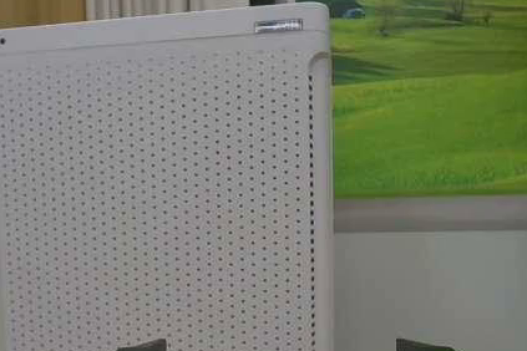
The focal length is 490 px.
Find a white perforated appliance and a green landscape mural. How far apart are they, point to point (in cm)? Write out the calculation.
White perforated appliance: pixel (165, 192), depth ≈ 74.6 cm
Green landscape mural: pixel (484, 80), depth ≈ 114.4 cm
Difference across the image ≈ 73.9 cm
Depth difference = 114.4 − 74.6 = 39.8 cm
Straight-line distance = √(difference across the image² + depth difference²) = √(73.9² + 39.8²) = 83.9 cm
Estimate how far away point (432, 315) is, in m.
1.21
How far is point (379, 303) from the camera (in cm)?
123.7
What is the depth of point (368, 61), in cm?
118.9
